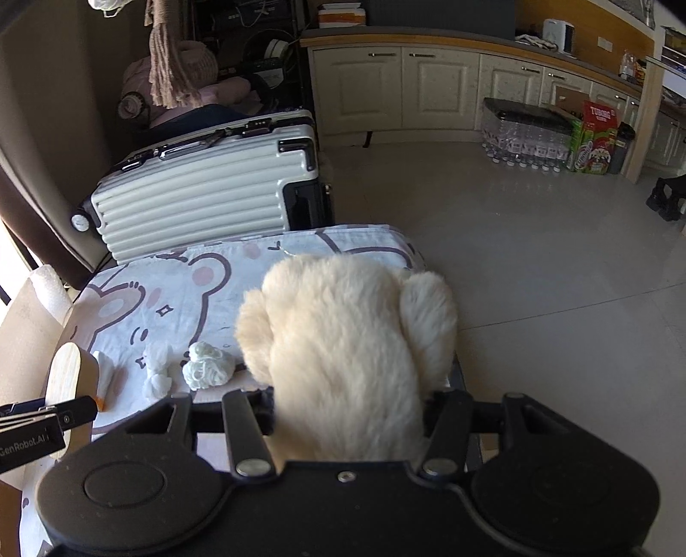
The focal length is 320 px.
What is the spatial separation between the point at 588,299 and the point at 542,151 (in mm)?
770

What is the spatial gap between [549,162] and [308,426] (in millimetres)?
1485

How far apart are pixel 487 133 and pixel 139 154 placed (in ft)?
4.201

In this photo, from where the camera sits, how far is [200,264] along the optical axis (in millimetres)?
549

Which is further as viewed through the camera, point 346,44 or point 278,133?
point 346,44

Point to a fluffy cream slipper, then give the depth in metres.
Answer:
(343, 351), 0.095 metres

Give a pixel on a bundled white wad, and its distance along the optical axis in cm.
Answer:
[208,364], 36.5 cm

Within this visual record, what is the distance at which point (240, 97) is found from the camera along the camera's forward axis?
2.687 ft

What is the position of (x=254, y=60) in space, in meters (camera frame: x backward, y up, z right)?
(-0.881, 0.854, -0.341)

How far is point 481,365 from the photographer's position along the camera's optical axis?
0.574 meters

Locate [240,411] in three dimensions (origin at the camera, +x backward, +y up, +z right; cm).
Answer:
(-7.9, -3.1, -2.9)

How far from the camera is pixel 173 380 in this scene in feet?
1.290

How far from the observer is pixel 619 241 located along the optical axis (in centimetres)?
80.8

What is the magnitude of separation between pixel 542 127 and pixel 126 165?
139.4 centimetres

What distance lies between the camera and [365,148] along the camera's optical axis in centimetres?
127.8

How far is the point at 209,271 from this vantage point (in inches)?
21.14

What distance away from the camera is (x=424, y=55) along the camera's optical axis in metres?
0.992

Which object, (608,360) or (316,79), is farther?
(316,79)

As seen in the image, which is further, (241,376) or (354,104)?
(354,104)
